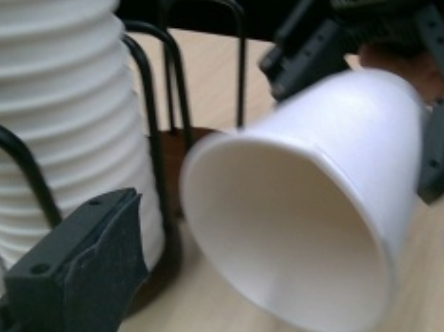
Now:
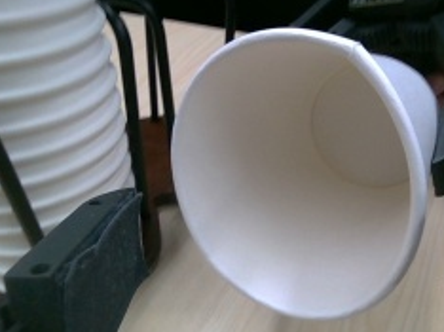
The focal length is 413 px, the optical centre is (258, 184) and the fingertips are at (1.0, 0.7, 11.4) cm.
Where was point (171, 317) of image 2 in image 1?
[195, 324]
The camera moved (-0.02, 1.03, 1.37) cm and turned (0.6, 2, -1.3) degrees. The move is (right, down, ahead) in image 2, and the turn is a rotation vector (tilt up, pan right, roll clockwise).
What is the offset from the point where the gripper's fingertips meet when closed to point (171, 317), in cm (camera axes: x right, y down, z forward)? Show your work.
In image 1: (195, 324)
Lens distortion: small
With the camera's turn undone = (195, 324) rotated by (-0.6, -2, 1.3) degrees = (177, 328)
Shift in y = 328 - 317 = 11 px
Pixels from centre = 328 - 184 = 144 px
Depth = (focal length * move down - pixels from centre * move ahead) / shift = (413 * 1.03 - 144 * 1.37) / 11 = (425.39 - 197.28) / 11 = 228.11 / 11 = 20.7 cm
Right of the camera = (x - centre x) * depth / focal length = (171 - 258) * 20.7 / 413 = -4.4 cm
Down from the camera = (y - centre y) * depth / focal length = (317 - 184) * 20.7 / 413 = 6.7 cm
Offset = (right, down, depth) - fingertips = (-4.4, 6.7, 20.7) - (1.0, 0.7, 11.4) = (-5.4, 6.0, 9.3) cm
Would the fingertips close on that exact spot? no
